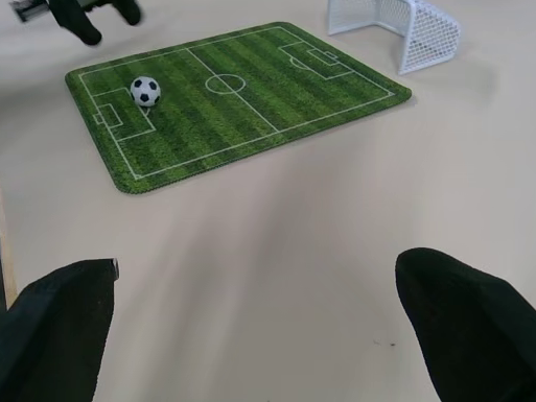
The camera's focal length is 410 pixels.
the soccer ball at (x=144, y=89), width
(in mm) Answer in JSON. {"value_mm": 23}
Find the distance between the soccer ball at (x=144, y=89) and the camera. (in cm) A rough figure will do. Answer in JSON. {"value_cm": 32}
